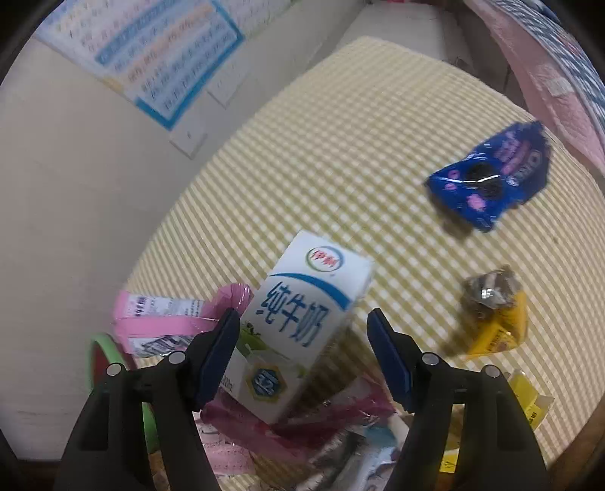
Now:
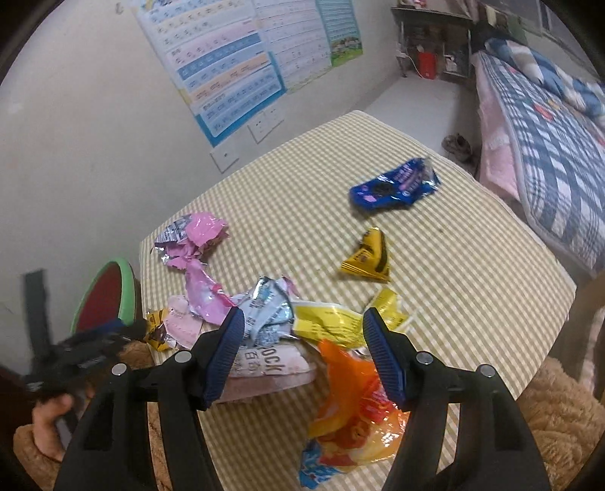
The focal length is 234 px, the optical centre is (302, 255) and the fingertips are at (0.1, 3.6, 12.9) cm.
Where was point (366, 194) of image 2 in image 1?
[463, 191]
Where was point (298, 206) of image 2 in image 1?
[340, 218]
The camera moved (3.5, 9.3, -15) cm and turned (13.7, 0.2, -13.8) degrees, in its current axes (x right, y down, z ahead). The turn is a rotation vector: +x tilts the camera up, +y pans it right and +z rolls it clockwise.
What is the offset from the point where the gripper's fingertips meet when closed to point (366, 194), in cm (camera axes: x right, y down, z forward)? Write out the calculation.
Same point in image 1: (463, 191)
Lens distortion: too large to triangulate
Depth by eye ≈ 28.5 cm
Right of the camera ≈ 8.1 cm
Down from the camera ≈ -7.8 cm
Offset = (right, down, depth) - fingertips = (8.1, -7.8, 28.5) - (0.1, 3.6, 12.9) = (8.0, -11.4, 15.6) cm
Between the fingers? no
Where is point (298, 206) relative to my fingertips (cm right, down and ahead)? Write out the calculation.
Same point in image 1: (340, 218)
Lens distortion: small
Without the rotation = (340, 218) rotated by (-13.7, -0.2, 13.8) degrees = (340, 284)
Parallax in y = 284 - 206 = 78 px
Pixels from centre = 284 - 255 = 29 px
Depth = (focal length * move down - pixels from centre * move ahead) / parallax = (234 * 9.3 - 29 * (-15)) / 78 = (2176.2 - (-435)) / 78 = 2611.2 / 78 = 33.5 cm
Right of the camera ≈ -0.7 cm
Down from the camera ≈ -7.2 cm
Offset = (right, down, depth) - fingertips = (-0.7, -7.2, 33.5) - (0.1, 3.6, 12.9) = (-0.8, -10.8, 20.6) cm
Between the fingers? no
